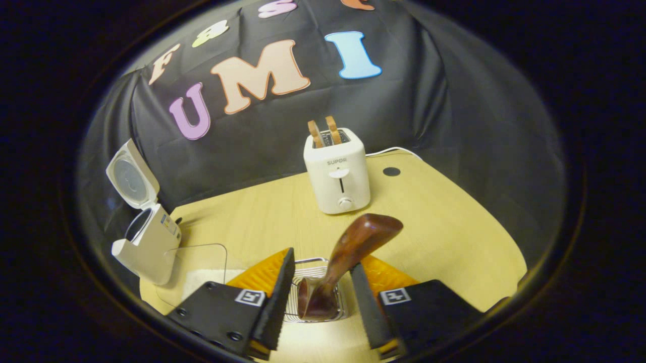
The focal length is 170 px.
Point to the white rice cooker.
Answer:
[146,242]

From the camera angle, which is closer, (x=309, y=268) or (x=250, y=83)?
(x=309, y=268)

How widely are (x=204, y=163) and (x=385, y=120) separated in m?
0.900

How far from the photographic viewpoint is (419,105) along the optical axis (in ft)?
1.828

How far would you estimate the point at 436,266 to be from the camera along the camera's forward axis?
0.638 feet

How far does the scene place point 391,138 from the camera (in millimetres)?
657

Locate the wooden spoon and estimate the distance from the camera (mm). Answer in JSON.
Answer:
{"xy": [348, 252], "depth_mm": 97}

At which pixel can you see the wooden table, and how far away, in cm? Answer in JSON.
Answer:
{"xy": [444, 237], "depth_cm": 23.9}

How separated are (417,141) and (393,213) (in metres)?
0.519

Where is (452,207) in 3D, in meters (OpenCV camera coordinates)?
(0.305, 0.059, 0.289)

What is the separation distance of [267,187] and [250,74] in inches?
21.80

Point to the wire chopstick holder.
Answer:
[304,272]

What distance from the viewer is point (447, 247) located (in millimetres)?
216

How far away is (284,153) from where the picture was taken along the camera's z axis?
69.8cm

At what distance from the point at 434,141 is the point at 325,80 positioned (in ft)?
1.910

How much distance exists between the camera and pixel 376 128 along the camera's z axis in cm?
63.4

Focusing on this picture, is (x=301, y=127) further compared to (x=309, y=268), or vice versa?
(x=301, y=127)

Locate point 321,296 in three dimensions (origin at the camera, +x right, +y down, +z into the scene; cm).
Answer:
(-0.1, 11.7, 11.8)

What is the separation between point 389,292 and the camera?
2.55 inches

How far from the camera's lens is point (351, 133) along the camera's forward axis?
383mm

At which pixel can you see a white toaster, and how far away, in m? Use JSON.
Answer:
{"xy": [337, 174], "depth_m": 0.308}

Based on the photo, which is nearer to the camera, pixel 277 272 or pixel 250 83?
pixel 277 272
